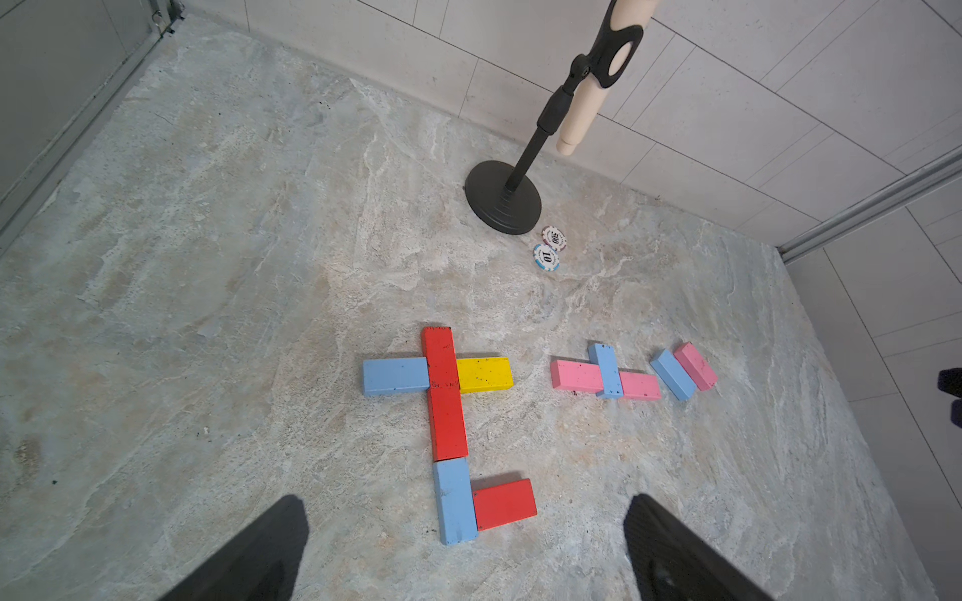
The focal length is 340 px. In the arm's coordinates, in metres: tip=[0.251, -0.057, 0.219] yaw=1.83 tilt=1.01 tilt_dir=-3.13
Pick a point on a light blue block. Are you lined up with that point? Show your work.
Light blue block: pixel (452, 481)
Where the gripper would land if it went straight down: (371, 508)
Offset right in the picture ≈ 0.063 m
Offset up in the picture ≈ 0.019 m
Picture right, in the arm's axes = (cos(yaw), sin(yaw)) = (cos(1.83), sin(1.83)) = (-0.256, 0.967)
Picture up, in the arm's axes = (-sin(yaw), cos(yaw)) = (-0.967, -0.256)
Move = offset right · picture right + offset up · picture up = 0.063 · (-0.256, 0.967) + 0.019 · (-0.967, -0.256) = (-0.035, 0.056) m
Target = tip + move = (0.251, -0.057) + (-0.035, 0.056) = (0.216, -0.001) m
Distance to move = √((-0.035)² + 0.056²) = 0.066 m
Lined up (within 0.02 m)? 0.066 ≥ 0.02, so no
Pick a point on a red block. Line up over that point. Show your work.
Red block: pixel (502, 504)
Where the gripper would land if it went straight down: (371, 508)
Offset right in the picture ≈ 0.110 m
Offset up in the picture ≈ 0.003 m
Picture right, in the arm's axes = (cos(yaw), sin(yaw)) = (cos(1.83), sin(1.83)) = (-0.256, 0.967)
Picture up, in the arm's axes = (-sin(yaw), cos(yaw)) = (-0.967, -0.256)
Move = offset right · picture right + offset up · picture up = 0.110 · (-0.256, 0.967) + 0.003 · (-0.967, -0.256) = (-0.031, 0.106) m
Target = tip + move = (0.251, -0.057) + (-0.031, 0.106) = (0.220, 0.049) m
Distance to move = √((-0.031)² + 0.106²) = 0.110 m
Lined up to begin with (within 0.02 m)? 0.110 ≥ 0.02, so no
